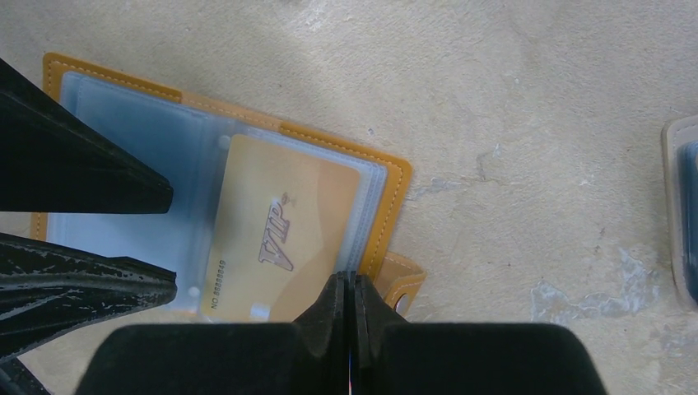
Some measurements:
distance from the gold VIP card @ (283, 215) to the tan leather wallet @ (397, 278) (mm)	58
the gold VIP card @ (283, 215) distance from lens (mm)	154
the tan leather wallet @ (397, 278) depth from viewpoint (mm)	161
